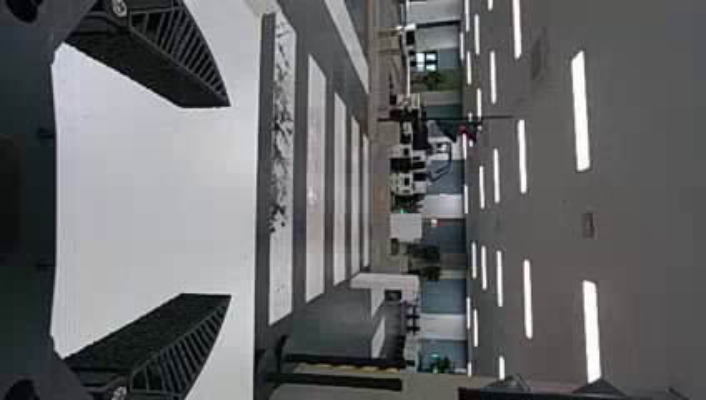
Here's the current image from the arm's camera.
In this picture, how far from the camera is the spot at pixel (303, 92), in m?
Relative to the camera, the spot at pixel (303, 92) sits at a depth of 3.16 metres.
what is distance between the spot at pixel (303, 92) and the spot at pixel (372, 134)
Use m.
From the spot at pixel (303, 92) to the spot at pixel (372, 134) it is 3.51 metres.
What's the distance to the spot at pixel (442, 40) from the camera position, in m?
The range from the camera to the spot at pixel (442, 40) is 11.83 metres.
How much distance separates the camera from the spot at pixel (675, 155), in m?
The spot at pixel (675, 155) sits 2.41 metres from the camera.
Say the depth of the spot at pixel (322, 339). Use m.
Along the camera's viewing axis, the spot at pixel (322, 339) is 3.59 metres out.
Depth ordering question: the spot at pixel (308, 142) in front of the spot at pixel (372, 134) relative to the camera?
Yes.
